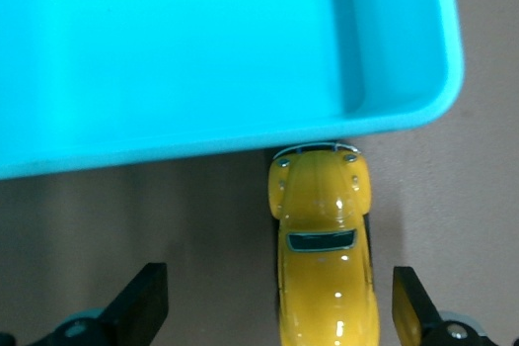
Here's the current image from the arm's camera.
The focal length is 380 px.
the teal bin located at (180,21) left/right from fingers:
left: 5 cm
jaw tip to the yellow beetle car located at (320,194) distance:
4 cm
